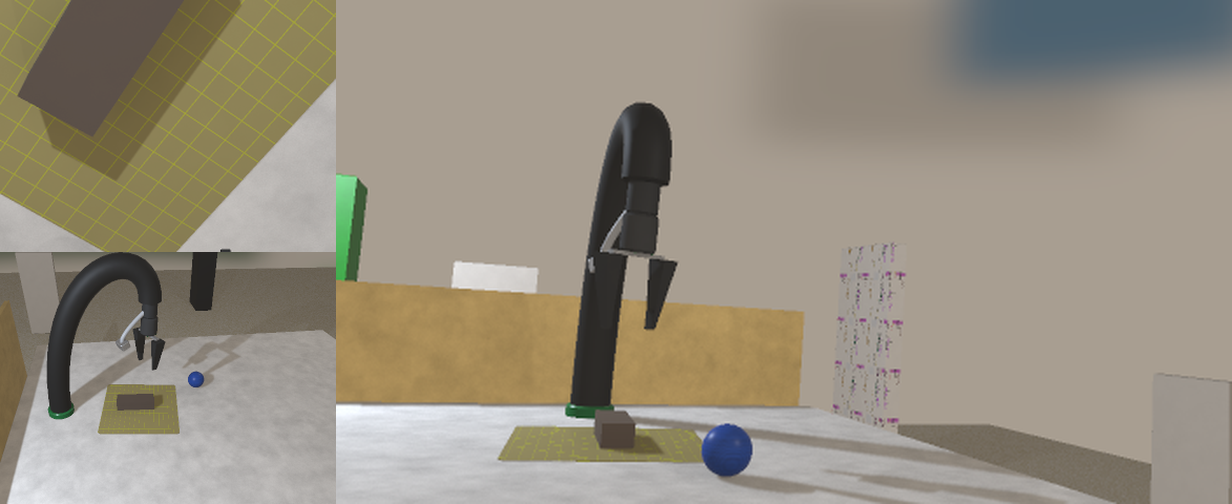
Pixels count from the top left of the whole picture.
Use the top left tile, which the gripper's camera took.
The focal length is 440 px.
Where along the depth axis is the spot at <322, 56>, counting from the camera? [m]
Roughly 0.288 m.
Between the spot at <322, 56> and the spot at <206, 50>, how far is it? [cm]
~7.4 cm
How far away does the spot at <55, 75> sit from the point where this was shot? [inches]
Roughly 9.1 in.
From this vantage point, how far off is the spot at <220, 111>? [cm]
It's about 29.5 cm away.
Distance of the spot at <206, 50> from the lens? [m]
The camera is 0.275 m from the spot at <206, 50>.
